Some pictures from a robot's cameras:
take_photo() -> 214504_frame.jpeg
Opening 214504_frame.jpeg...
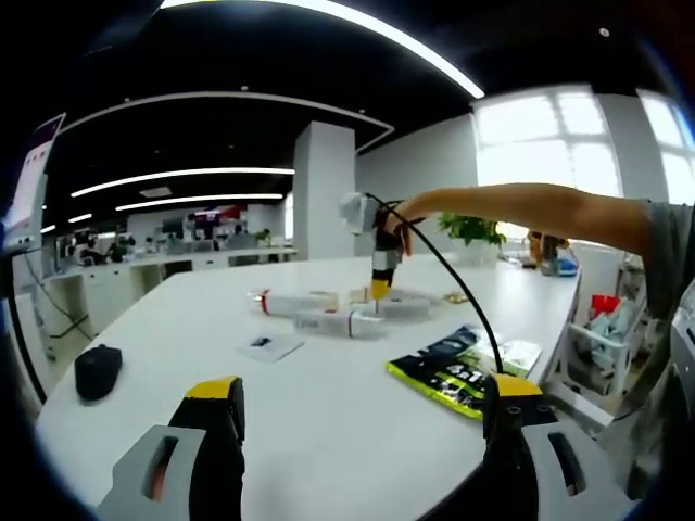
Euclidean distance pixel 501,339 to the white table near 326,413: 22.8 cm
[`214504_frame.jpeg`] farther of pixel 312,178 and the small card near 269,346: pixel 312,178
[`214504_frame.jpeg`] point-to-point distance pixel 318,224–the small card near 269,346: 284.2 cm
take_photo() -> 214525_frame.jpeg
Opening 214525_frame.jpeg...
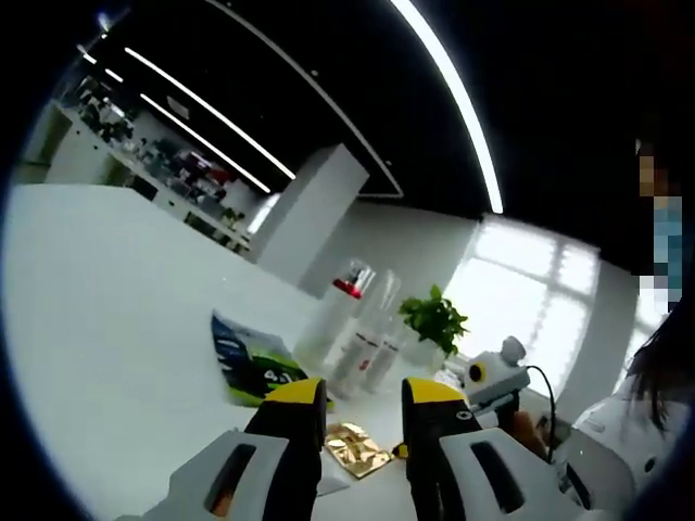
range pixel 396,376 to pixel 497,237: 260.8 cm
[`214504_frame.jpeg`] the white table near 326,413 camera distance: 14.8 cm
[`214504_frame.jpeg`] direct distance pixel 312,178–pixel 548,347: 308.0 cm
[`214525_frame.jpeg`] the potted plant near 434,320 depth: 100.8 cm
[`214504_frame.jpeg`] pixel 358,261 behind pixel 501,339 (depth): 92.9 cm
